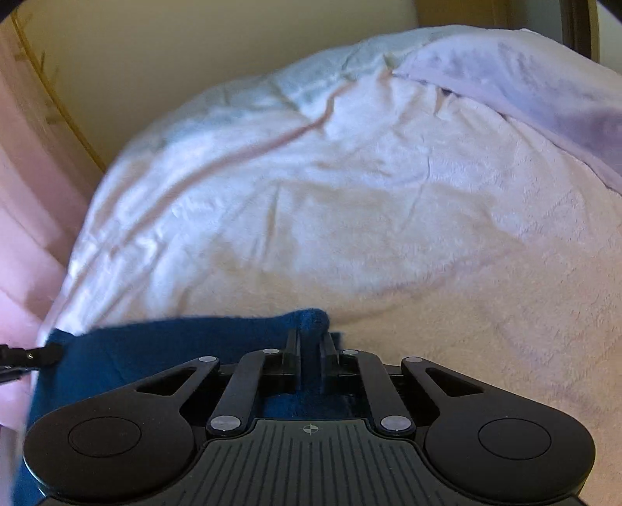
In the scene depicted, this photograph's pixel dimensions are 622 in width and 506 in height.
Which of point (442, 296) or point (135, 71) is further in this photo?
point (135, 71)

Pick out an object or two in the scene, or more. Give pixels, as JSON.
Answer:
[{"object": "blue garment", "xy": [163, 350]}]

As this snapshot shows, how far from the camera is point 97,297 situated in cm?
24.1

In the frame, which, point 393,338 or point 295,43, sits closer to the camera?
point 393,338

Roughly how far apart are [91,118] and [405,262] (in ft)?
4.842

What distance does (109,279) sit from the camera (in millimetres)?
252

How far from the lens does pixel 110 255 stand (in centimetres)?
27.9

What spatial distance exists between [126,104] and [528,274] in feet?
4.790

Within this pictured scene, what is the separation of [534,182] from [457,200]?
0.299 feet

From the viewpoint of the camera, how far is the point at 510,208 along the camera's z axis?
0.216 meters

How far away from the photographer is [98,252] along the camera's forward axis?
28.8 centimetres

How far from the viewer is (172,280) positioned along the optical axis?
0.245 meters

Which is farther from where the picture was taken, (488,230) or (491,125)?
(491,125)

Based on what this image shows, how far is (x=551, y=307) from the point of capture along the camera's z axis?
0.513 ft

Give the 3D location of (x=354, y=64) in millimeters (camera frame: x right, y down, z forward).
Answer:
(94, -456, 523)

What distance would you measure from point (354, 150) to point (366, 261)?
16.8 centimetres

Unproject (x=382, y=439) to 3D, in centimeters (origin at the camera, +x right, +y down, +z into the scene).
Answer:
(1.5, 3.6, 5.1)

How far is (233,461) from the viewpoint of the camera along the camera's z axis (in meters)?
0.045
